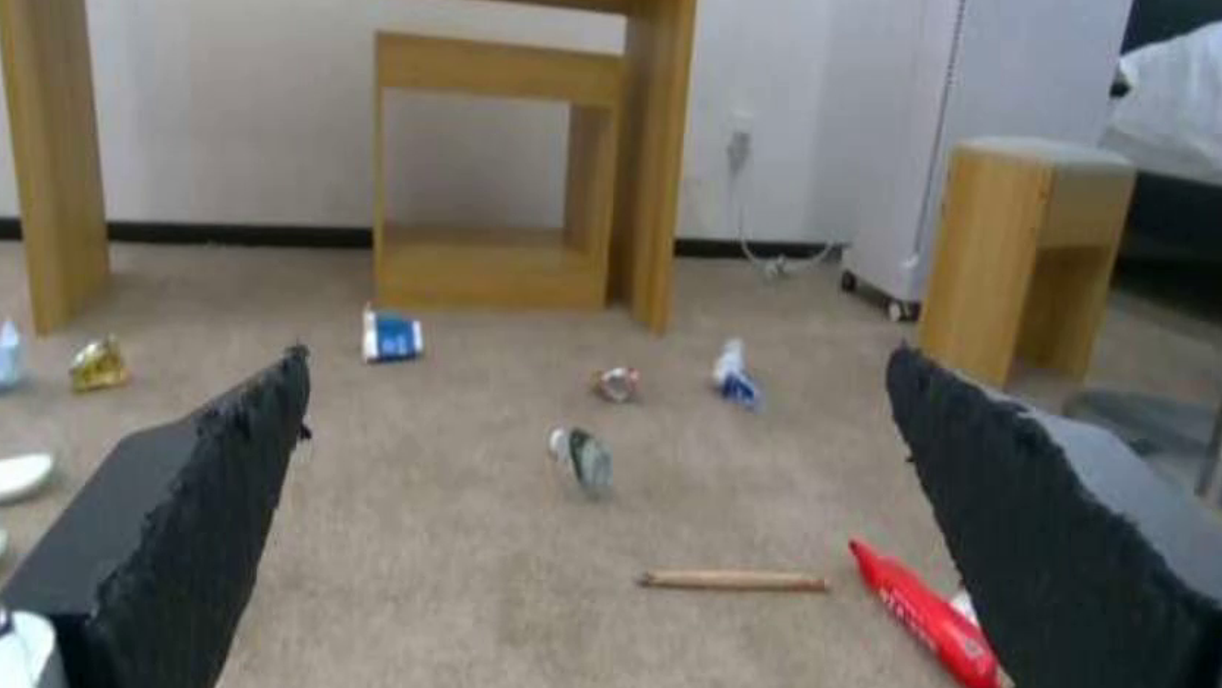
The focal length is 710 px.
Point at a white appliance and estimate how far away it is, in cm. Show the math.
Pixel: (1010, 0)
Edges: (882, 56), (1108, 98)
Span in pixels = √((1108 − 882)² + (98 − 56)²) = 230 px
Actual span ≈ 59.3 cm
Distance from the camera = focal length × actual span / span in pixels = 710 × 59.3 / 230 = 183.1 cm
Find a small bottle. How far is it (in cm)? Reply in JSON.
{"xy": [578, 451], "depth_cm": 104.0}
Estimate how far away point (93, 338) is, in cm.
139.2
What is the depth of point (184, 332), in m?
1.462
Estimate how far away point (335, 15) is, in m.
1.938
